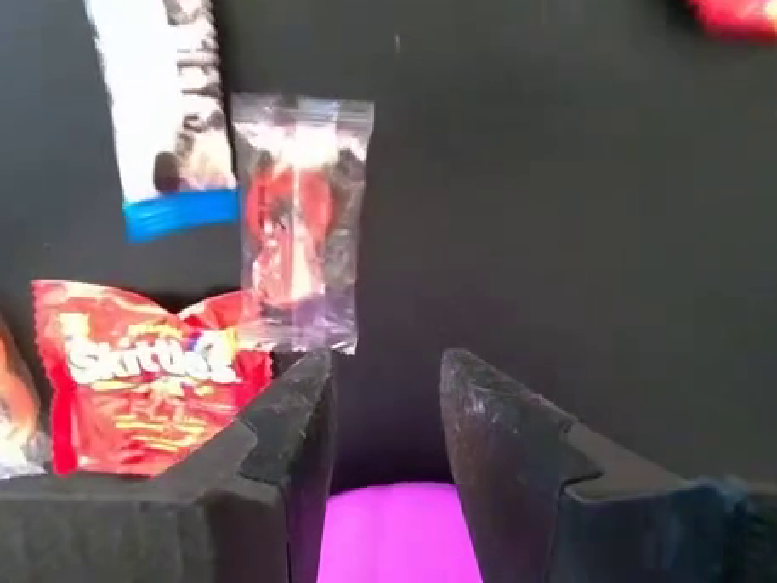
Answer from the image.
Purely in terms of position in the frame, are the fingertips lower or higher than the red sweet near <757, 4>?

lower

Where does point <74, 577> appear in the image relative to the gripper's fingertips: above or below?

below

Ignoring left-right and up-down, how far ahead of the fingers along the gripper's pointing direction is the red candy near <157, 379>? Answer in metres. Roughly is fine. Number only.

0.07

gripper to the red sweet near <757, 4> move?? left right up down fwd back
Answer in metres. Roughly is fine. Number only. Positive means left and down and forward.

(-0.09, -0.07, 0.05)

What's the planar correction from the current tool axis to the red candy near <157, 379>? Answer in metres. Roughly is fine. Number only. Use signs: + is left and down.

(0.07, 0.04)

